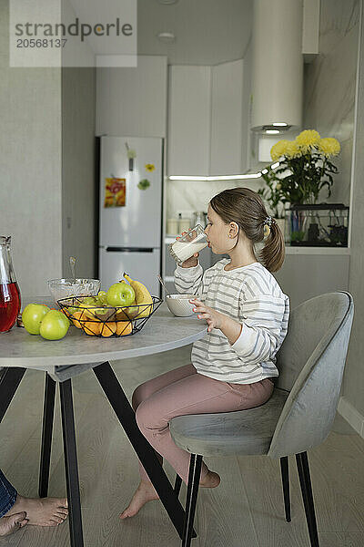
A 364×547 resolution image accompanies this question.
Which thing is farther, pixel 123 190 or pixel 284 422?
pixel 123 190

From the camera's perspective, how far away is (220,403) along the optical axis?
1610 mm

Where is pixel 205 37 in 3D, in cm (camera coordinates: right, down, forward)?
(20, -204, 491)

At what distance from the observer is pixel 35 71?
4.03 m

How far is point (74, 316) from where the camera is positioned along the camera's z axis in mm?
1390

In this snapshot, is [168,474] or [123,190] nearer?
[168,474]

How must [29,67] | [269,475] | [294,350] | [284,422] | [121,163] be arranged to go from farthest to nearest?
[121,163] > [29,67] > [269,475] > [294,350] > [284,422]

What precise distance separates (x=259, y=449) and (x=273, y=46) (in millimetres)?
3140

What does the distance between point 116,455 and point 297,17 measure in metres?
3.02

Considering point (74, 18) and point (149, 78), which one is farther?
point (149, 78)

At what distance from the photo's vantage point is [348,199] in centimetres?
310

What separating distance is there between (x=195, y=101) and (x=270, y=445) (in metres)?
4.78

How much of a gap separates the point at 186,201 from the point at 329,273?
3.16 metres

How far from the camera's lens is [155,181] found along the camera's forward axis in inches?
213

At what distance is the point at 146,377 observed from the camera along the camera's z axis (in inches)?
142

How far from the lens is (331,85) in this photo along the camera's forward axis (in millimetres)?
3496

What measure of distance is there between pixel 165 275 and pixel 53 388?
3.51m

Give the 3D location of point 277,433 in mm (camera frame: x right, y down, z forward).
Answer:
(240, 402, 1427)

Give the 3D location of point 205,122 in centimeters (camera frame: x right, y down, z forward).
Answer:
(23, -152, 571)

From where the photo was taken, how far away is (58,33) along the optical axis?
13.4ft

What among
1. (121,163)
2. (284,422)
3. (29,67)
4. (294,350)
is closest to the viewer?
(284,422)

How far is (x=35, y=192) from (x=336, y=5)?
7.68 ft

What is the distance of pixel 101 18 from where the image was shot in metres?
4.57
